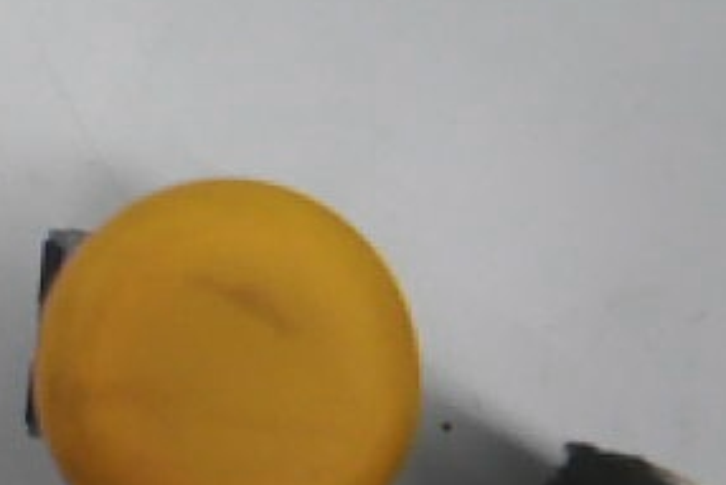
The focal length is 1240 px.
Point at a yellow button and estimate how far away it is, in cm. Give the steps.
Location: (227, 372)
Edges: (36, 375), (417, 375)
Apparent span = 417 - 36 = 381 px
Physical span ≈ 3.8 cm
Distance from the camera = focal length × physical span / apparent span = 1240 × 3.8 / 381 = 12.4 cm
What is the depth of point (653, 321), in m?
0.208
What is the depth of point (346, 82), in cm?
20.1
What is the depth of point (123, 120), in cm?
19.5
